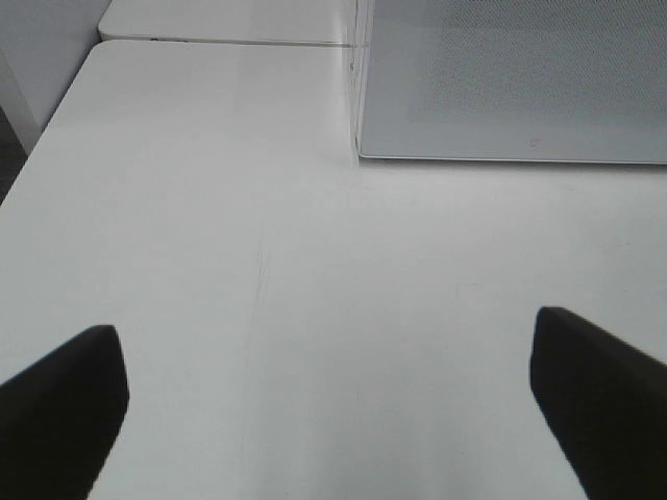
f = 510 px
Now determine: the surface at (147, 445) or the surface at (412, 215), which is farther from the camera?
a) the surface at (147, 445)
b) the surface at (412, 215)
b
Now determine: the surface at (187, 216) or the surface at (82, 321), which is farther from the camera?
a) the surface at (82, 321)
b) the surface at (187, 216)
b
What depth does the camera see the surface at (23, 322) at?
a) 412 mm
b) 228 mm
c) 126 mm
a
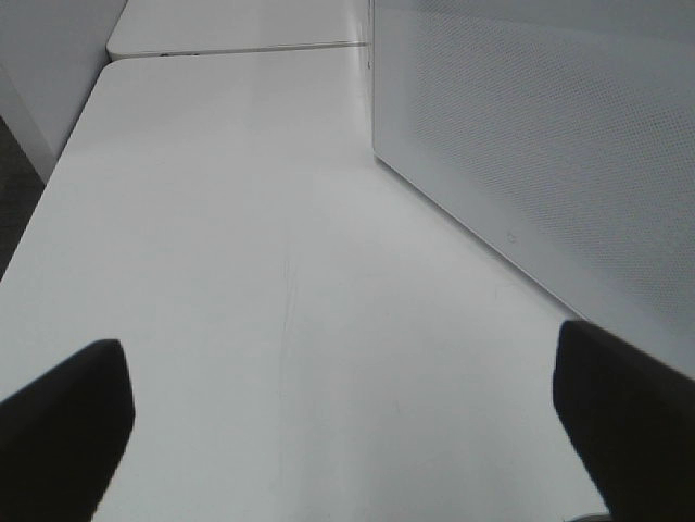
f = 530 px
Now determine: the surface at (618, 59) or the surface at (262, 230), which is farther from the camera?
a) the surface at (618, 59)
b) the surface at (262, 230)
b
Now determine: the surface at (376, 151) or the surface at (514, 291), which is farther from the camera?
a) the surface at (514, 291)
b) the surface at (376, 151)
b
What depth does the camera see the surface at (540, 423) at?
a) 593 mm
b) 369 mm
b
